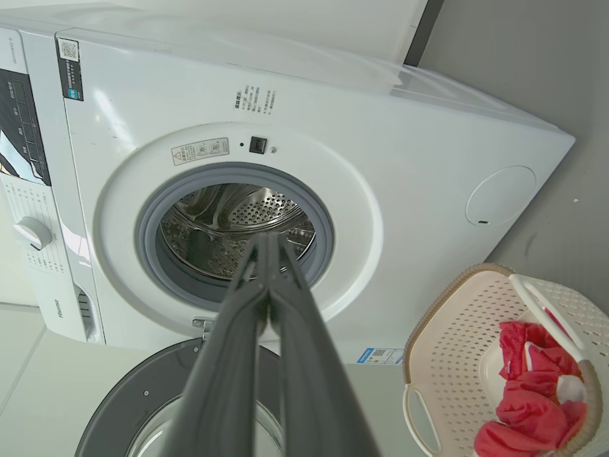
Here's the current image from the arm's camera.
Q1. In terms of depth, which comes first from the camera: the spot at pixel (328, 198) or the spot at pixel (542, 65)? Reply in plain English.
A1. The nearer to the camera, of the spot at pixel (328, 198) and the spot at pixel (542, 65), is the spot at pixel (328, 198).

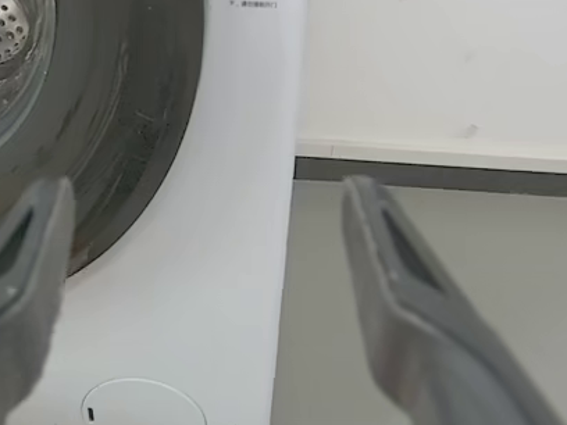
Q2. In terms of depth, which comes first from the camera: the spot at pixel (464, 181) or the spot at pixel (246, 271)? Reply in plain English.
A2. The nearer to the camera, of the spot at pixel (464, 181) and the spot at pixel (246, 271), is the spot at pixel (246, 271).

